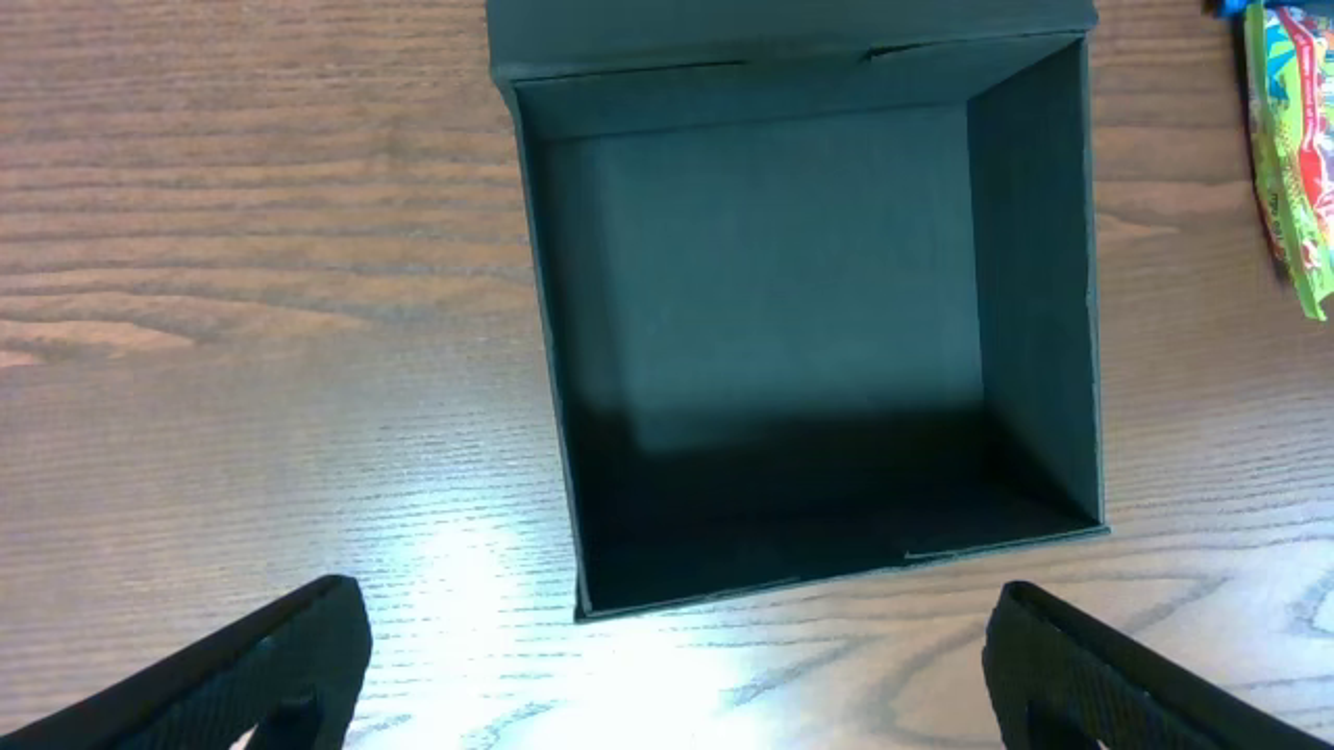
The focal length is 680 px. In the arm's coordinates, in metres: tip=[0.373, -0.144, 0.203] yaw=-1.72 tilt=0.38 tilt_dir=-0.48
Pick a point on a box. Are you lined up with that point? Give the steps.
Box: pixel (807, 188)
Going straight down, the gripper lands at: (610, 405)
Error right in the picture ≈ 0.088 m
Error up in the picture ≈ 0.097 m
Picture right, in the arm's axes = (cos(yaw), sin(yaw)) = (cos(-1.72), sin(-1.72)) = (-0.149, -0.989)
Picture up, in the arm's axes = (-sin(yaw), cos(yaw)) = (0.989, -0.149)
Move = error right * picture right + error up * picture up = 0.088 * (-0.149, -0.989) + 0.097 * (0.989, -0.149) = (0.083, -0.101) m
Target = tip + move = (0.373, -0.144) + (0.083, -0.101) = (0.456, -0.245) m
Distance to move = sqrt(0.083^2 + (-0.101)^2) = 0.131 m
Lined up (within 0.02 m)? 0.131 >= 0.02, so no
